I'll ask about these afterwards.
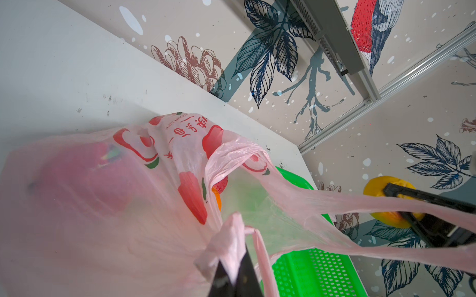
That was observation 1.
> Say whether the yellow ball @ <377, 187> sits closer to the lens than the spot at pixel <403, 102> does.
yes
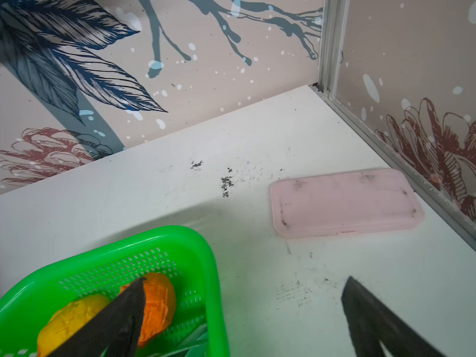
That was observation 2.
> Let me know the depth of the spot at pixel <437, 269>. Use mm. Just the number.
244
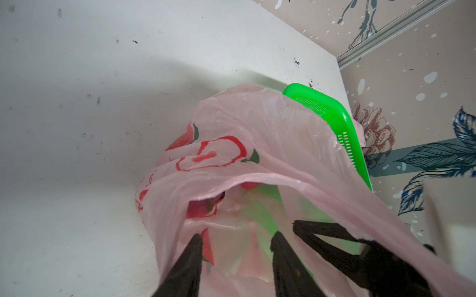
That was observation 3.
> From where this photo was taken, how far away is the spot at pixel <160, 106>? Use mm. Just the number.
260
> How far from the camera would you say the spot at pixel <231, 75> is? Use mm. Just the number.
363
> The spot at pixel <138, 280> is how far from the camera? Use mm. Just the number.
195
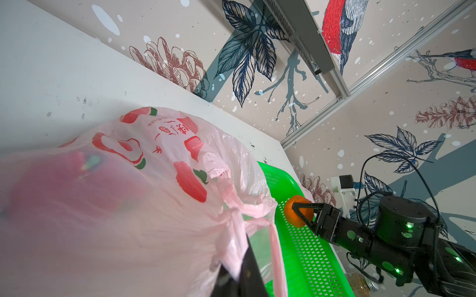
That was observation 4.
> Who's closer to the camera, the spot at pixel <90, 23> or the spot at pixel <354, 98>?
spot at pixel <90, 23>
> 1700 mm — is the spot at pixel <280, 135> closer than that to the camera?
yes
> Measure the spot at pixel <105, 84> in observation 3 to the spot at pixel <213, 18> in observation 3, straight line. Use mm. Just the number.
274
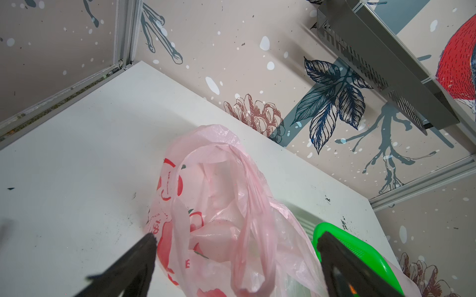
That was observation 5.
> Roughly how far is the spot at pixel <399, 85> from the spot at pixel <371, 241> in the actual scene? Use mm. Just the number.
553
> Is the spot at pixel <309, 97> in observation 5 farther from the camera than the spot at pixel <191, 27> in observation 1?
yes
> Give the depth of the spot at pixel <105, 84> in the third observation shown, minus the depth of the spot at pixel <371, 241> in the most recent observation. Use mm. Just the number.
-395
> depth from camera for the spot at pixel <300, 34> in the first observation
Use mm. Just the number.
566
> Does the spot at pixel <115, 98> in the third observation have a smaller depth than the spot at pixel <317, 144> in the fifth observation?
yes
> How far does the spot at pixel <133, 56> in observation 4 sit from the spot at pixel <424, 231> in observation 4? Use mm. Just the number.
729
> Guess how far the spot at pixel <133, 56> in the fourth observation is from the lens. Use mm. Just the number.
486
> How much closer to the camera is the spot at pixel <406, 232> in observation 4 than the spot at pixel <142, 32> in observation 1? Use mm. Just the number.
201
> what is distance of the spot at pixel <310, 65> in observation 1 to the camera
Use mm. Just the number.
662
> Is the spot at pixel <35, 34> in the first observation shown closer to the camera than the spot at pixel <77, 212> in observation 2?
yes
